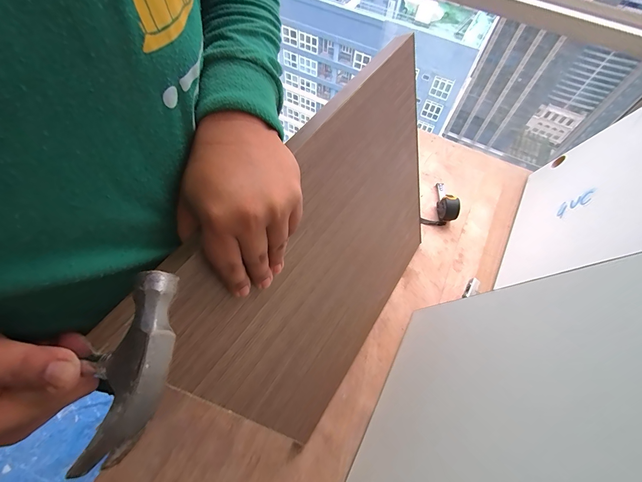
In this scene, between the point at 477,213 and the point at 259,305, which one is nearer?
the point at 259,305

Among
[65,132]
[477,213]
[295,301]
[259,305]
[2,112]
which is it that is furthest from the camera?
[477,213]

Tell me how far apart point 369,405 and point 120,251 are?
1.682 feet

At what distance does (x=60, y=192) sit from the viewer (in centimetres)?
16.3

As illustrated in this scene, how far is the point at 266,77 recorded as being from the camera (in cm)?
25.4

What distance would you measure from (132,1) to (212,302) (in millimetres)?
198

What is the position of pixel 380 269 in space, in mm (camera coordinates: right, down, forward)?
(108, 52, 542)

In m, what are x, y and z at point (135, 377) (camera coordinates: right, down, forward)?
(-0.093, 0.068, 0.149)

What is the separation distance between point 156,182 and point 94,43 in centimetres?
8.7

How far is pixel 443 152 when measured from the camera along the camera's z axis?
0.858 meters

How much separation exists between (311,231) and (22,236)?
9.11 inches

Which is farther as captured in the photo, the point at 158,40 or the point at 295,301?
the point at 295,301

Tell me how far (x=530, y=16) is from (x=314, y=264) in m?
0.877

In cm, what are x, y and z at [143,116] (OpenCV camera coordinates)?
(-10.7, -7.5, 18.0)

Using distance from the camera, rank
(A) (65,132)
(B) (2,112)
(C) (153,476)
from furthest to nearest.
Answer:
1. (C) (153,476)
2. (A) (65,132)
3. (B) (2,112)

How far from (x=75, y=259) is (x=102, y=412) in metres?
1.168

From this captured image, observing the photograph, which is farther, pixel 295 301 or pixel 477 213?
pixel 477 213

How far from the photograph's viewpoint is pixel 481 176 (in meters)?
0.835

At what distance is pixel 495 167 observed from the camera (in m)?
0.843

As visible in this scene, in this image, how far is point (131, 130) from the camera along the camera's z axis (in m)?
0.179

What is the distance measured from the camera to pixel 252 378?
0.323 m

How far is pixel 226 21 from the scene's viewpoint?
25.8cm

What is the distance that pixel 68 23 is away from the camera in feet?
0.438
